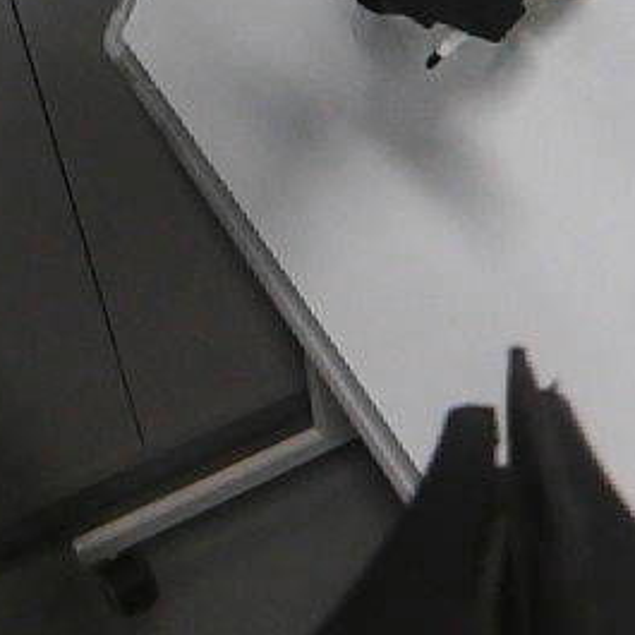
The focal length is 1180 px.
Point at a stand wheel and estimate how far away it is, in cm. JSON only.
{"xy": [125, 578], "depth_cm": 126.4}
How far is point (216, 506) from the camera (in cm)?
134.7
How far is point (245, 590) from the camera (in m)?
1.278
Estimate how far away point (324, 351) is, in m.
0.644
